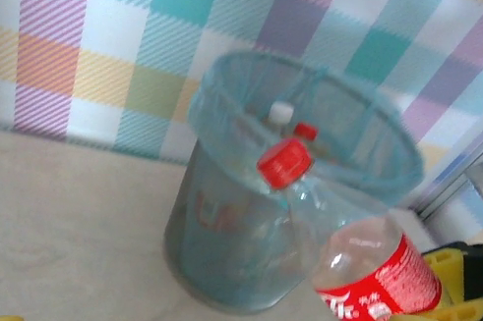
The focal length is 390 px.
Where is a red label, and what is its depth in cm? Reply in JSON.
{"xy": [403, 287], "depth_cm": 21.7}
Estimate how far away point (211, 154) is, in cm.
37.4
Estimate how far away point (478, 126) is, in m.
0.81
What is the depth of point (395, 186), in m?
0.37
